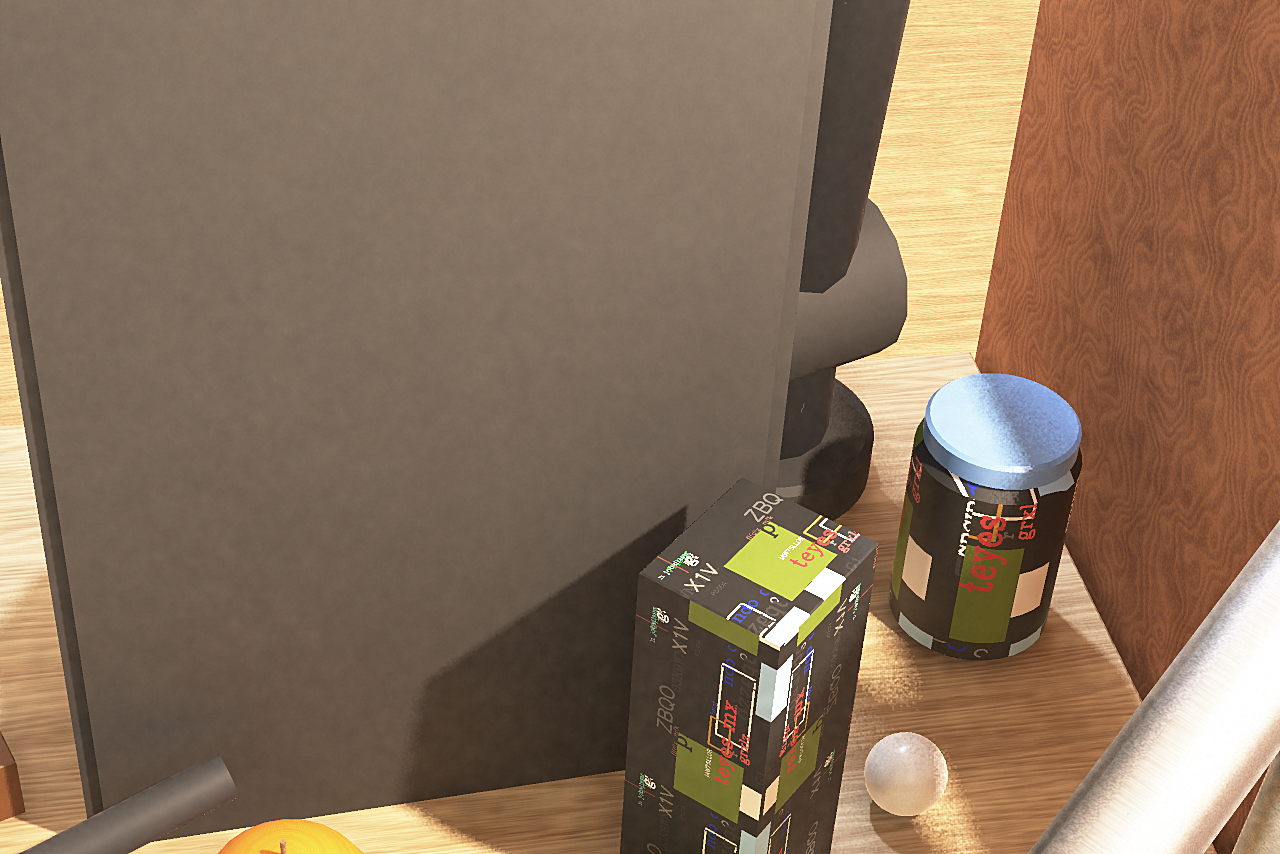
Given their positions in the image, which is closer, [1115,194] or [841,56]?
[841,56]

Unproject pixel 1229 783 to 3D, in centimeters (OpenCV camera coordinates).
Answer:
(17.5, 10.6, 66.4)

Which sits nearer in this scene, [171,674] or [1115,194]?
[171,674]

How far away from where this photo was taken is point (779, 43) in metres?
0.85

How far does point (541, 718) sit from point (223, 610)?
0.563 ft

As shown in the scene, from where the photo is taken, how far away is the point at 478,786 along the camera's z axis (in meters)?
1.07

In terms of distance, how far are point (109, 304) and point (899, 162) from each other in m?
2.22

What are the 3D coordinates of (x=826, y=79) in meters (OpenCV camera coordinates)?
(0.088, -0.164, 1.056)

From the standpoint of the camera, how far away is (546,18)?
816 mm

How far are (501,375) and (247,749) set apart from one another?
23.1 centimetres

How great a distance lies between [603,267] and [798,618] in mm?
160

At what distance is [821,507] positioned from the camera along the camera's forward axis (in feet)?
4.00

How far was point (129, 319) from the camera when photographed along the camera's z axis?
0.85 metres

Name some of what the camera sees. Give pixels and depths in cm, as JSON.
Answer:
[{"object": "ball", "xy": [905, 774], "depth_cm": 105.0}]

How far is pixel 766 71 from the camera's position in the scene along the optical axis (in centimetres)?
85.4

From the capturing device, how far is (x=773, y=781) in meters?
0.94

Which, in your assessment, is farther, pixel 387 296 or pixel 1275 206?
pixel 1275 206

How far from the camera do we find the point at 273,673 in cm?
99.1
